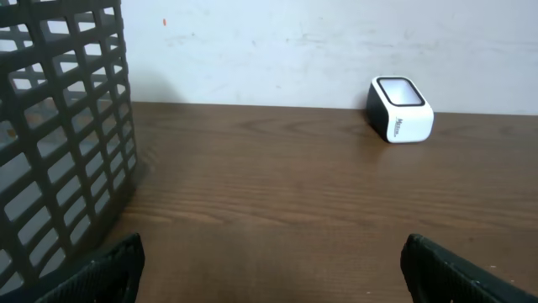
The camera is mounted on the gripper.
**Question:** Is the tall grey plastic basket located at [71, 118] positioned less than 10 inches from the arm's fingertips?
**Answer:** Yes.

